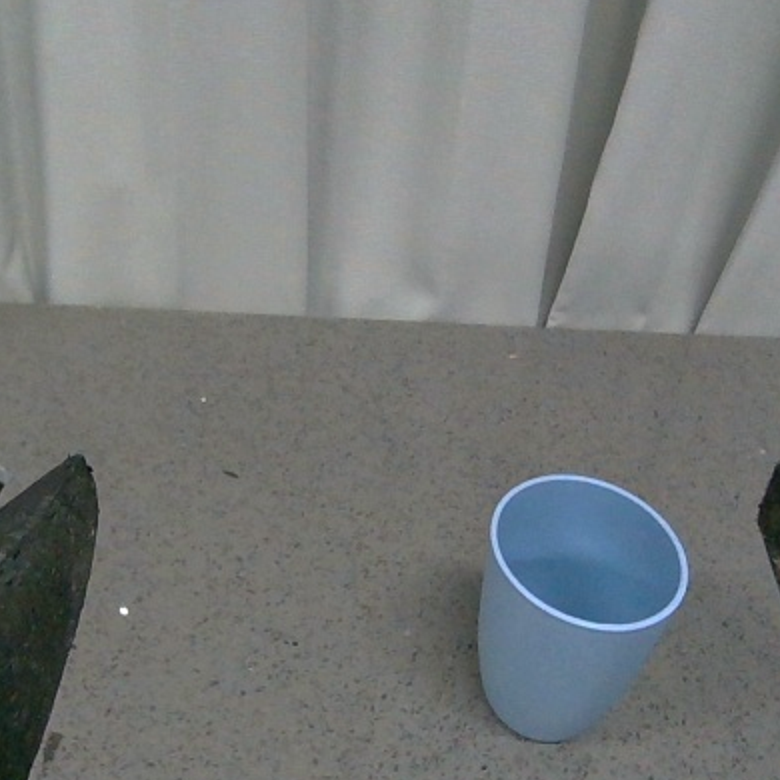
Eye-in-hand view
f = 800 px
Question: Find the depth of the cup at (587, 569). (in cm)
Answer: It's 36.7 centimetres away.

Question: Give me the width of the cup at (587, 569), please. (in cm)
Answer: 7.4 centimetres, roughly.

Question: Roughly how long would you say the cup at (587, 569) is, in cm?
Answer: 11.3 centimetres.

